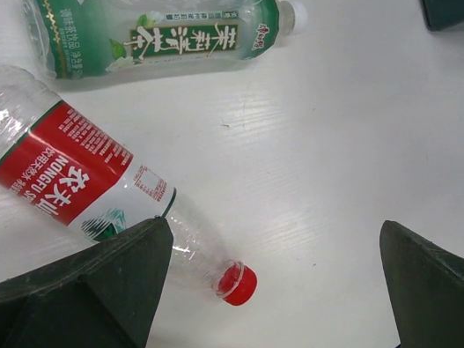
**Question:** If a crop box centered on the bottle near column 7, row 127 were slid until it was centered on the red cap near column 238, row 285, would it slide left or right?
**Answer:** right

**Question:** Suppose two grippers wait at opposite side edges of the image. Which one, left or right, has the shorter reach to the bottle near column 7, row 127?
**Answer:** left

